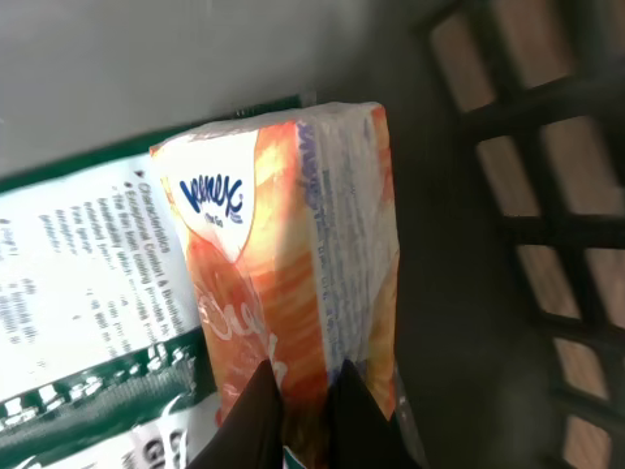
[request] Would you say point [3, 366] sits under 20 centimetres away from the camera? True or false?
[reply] true
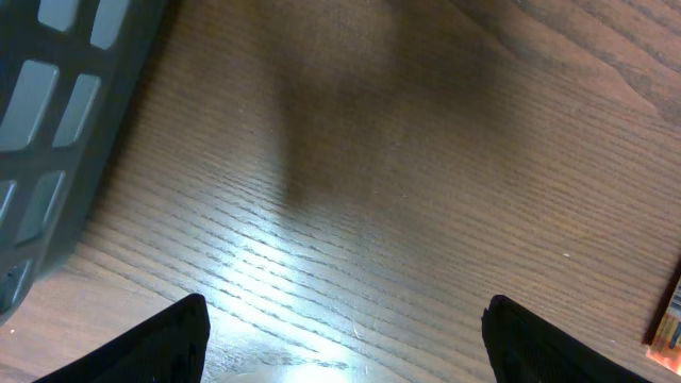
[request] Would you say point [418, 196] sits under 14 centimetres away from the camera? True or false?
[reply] false
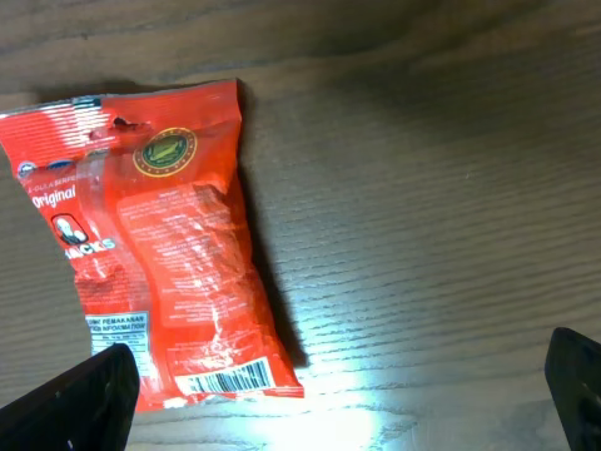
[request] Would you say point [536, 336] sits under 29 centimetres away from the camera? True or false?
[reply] true
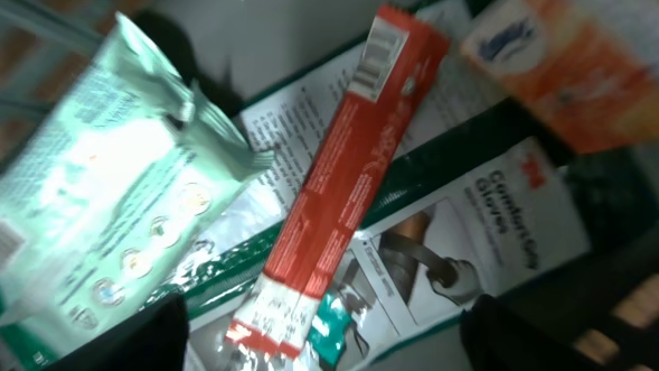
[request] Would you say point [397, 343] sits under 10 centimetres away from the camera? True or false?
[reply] false
